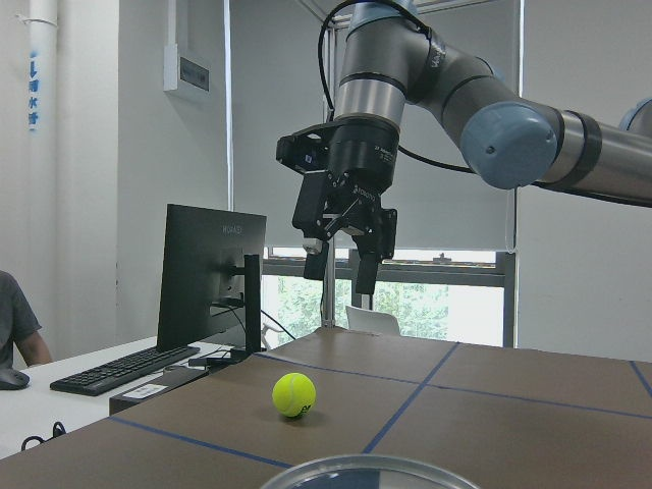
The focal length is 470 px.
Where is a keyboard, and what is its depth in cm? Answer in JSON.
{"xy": [109, 376], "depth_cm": 119.0}
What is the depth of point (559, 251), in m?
2.249
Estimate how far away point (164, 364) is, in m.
1.327
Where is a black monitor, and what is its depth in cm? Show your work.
Position in the image: (209, 241)
Edge pixels: (208, 336), (217, 210)
Size in pixels = sqrt((217 - 208)**2 + (336 - 210)**2) = 126 px
Physical size ~ 31.0 cm
Distance from the camera = focal length * physical size / size in pixels = 470 * 31.0 / 126 = 115.6 cm
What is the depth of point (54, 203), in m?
2.306
